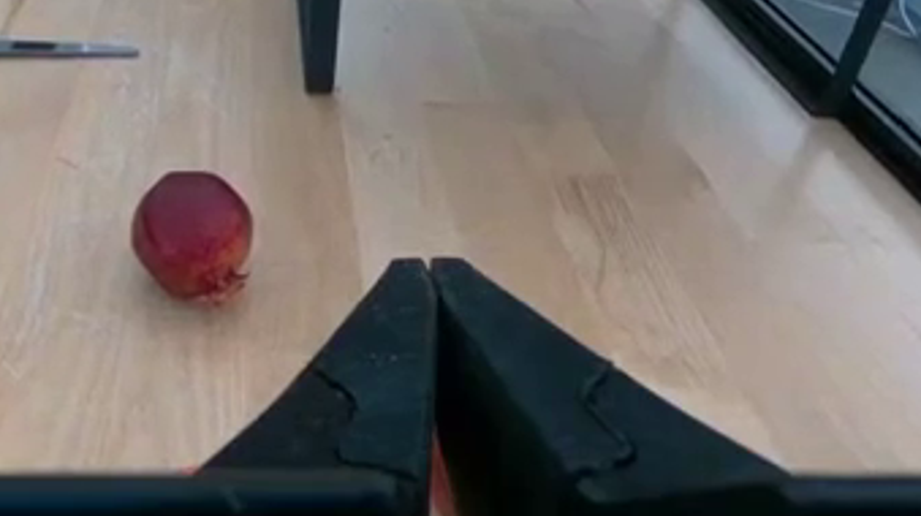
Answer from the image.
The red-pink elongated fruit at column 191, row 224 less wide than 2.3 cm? No.
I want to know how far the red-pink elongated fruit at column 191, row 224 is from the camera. Roughly 32.8 cm.
